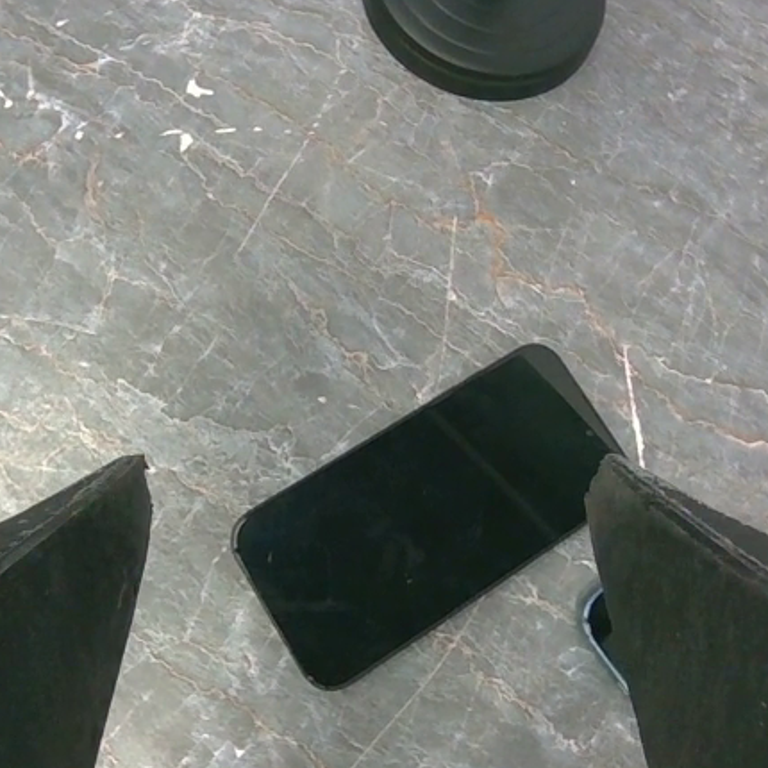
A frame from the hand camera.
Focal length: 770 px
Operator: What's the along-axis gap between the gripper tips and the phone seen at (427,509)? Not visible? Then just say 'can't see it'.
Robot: about 6.4 centimeters
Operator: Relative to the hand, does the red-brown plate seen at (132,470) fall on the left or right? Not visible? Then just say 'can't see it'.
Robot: can't see it
